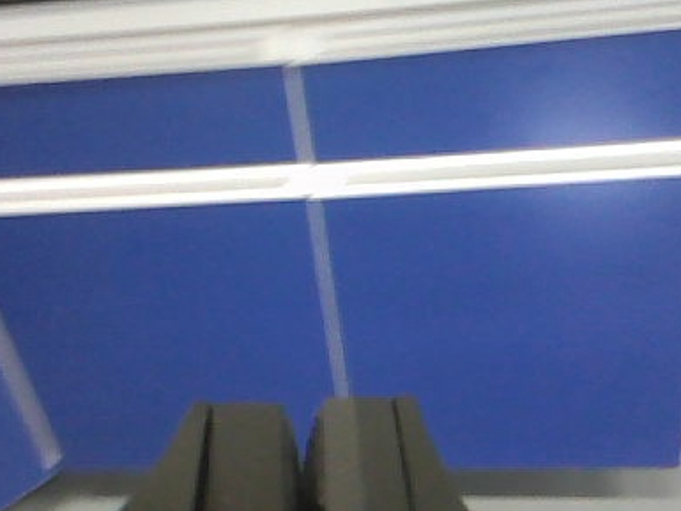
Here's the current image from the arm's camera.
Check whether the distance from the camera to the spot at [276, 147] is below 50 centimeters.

No.

